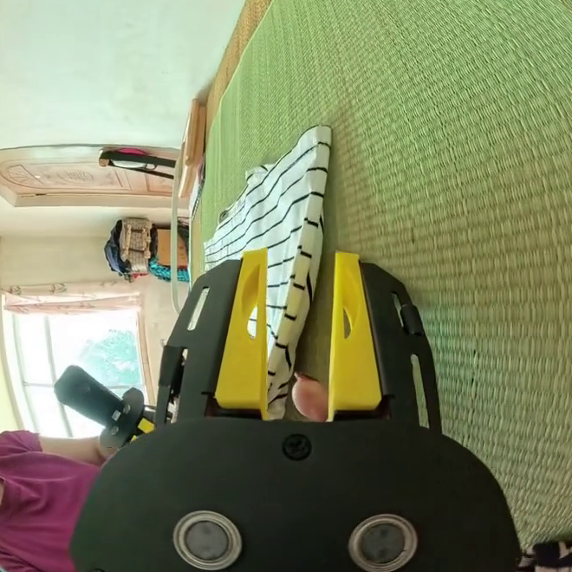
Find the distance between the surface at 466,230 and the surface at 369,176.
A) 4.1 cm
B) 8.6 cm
B)
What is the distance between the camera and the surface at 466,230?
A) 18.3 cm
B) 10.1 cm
B)
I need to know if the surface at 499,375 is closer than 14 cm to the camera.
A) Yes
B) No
A)
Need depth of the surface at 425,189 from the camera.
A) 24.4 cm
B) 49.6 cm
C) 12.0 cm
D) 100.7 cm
C)
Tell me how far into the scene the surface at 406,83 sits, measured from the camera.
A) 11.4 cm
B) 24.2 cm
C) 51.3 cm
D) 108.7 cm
A)
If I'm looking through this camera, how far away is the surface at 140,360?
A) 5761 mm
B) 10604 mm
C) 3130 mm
C)
